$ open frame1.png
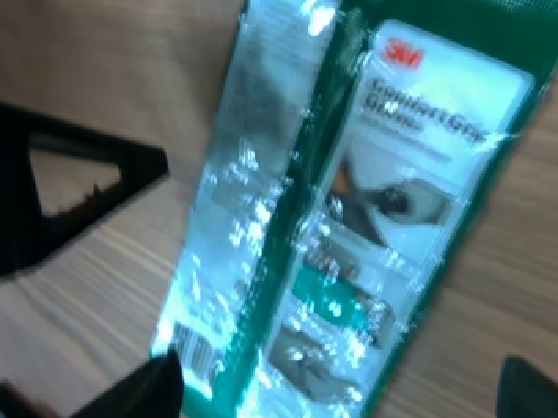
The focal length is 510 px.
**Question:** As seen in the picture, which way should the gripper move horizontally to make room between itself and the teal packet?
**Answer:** left

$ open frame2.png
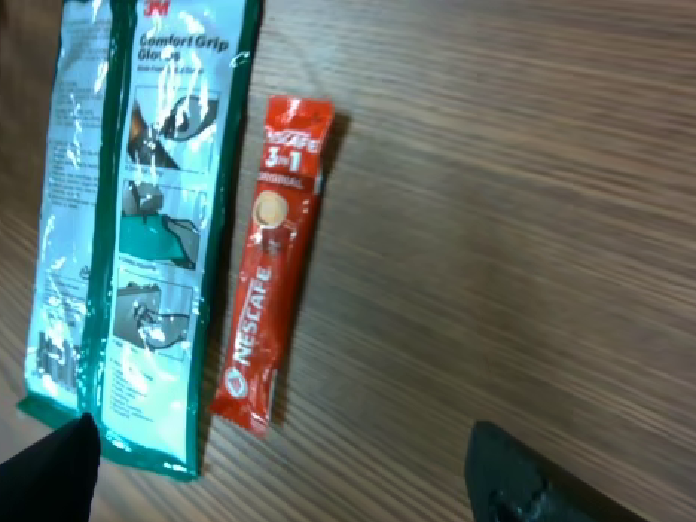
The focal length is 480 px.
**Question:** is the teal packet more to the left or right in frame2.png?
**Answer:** left

